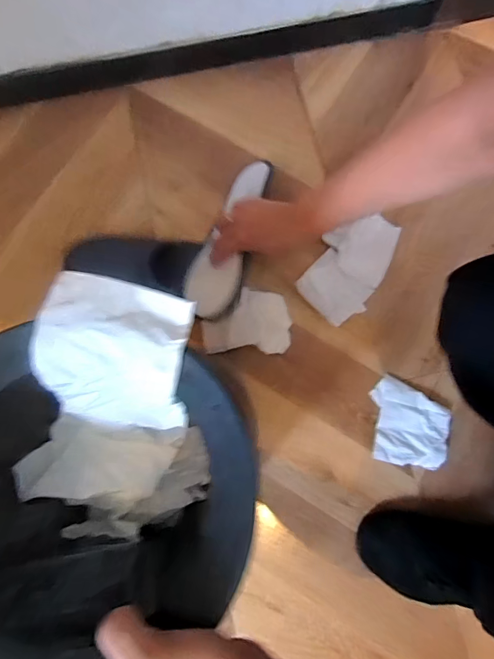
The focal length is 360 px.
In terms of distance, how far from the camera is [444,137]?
0.308m

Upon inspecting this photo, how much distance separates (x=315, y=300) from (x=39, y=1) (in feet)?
2.599

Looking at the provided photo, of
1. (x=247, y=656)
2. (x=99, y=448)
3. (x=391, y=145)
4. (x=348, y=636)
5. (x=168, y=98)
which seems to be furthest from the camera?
(x=168, y=98)

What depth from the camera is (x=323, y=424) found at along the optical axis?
56.4 cm

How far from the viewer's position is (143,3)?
28.30 inches

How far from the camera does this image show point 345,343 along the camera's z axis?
0.590 m

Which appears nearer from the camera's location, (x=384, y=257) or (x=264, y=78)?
(x=384, y=257)

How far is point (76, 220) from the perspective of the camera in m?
0.626

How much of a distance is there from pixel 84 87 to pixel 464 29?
75.1 centimetres

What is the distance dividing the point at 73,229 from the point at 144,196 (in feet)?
0.439

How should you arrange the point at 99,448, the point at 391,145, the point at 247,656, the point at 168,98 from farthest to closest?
the point at 168,98 → the point at 99,448 → the point at 391,145 → the point at 247,656

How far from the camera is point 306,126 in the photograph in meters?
0.659

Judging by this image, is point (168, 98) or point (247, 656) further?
point (168, 98)

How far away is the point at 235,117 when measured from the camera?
2.138 feet

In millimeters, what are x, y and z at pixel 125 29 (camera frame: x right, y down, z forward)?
(-254, -630, 760)

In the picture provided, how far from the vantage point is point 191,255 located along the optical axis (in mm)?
594

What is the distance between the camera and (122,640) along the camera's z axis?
210mm

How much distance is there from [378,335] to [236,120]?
1.492ft

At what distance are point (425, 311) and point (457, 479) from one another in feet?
0.857

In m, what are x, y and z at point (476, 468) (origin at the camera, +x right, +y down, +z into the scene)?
(0.354, 0.213, 0.560)

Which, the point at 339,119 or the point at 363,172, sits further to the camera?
the point at 339,119

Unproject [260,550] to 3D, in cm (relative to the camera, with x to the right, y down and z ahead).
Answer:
(1.9, 31.8, 52.7)

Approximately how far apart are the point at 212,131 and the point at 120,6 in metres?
0.355
